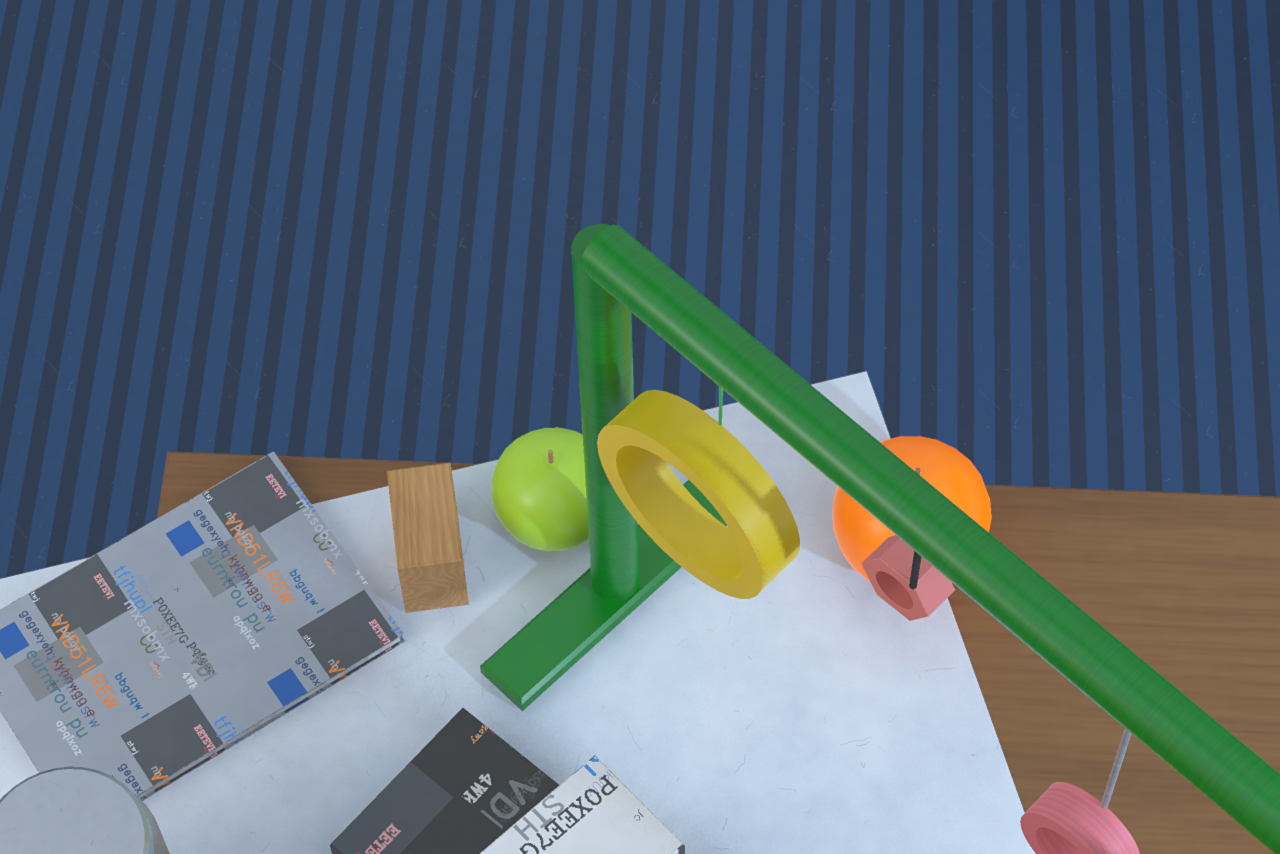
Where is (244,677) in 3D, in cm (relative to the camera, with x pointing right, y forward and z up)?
(-19.6, 146.9, -12.4)

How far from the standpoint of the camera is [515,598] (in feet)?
4.917

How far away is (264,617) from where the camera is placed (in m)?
1.485

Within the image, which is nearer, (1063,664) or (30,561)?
(1063,664)

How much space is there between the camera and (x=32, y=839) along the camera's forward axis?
4.184ft

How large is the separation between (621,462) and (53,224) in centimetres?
134.5

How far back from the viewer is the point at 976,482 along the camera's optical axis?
1460 millimetres

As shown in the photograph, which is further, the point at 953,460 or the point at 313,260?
the point at 313,260

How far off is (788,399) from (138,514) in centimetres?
131.4

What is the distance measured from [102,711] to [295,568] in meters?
0.120

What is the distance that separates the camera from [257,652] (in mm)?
1475

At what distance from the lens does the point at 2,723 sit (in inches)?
57.79

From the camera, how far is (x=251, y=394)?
2.455 meters

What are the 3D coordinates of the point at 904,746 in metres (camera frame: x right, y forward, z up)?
(0.130, 1.456, -0.157)

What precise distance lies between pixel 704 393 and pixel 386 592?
3.190 feet

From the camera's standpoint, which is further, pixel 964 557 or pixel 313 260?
pixel 313 260

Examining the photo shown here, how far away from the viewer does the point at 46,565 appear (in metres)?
2.378
